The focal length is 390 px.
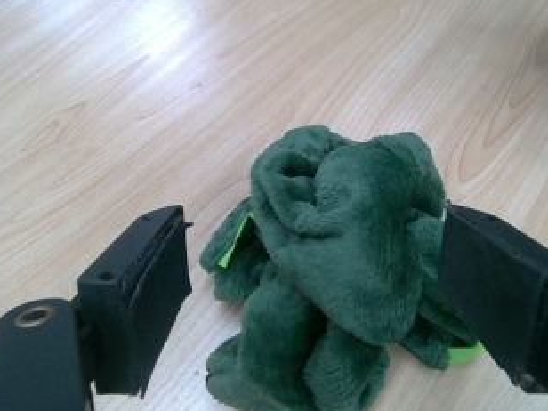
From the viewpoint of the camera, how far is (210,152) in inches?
11.17

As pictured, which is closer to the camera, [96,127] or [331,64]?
[96,127]

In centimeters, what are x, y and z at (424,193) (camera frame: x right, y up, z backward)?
(7.0, 0.6, -18.0)

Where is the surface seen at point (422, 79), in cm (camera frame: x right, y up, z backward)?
(12.2, 10.4, -31.5)

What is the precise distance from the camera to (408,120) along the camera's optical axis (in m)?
0.295

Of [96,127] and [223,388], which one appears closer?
[223,388]

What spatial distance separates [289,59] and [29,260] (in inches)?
9.79

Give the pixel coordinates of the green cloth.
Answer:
(342, 262)

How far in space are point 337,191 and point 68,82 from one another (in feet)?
0.909

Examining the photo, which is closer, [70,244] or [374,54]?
[70,244]

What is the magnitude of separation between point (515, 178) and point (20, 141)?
0.365m

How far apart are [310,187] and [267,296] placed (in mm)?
51

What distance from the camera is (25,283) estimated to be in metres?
0.238

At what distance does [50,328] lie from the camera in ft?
0.201

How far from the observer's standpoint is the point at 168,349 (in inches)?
8.55

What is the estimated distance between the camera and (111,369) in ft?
0.231

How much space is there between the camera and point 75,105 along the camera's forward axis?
31.0 cm

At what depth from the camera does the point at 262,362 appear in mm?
157
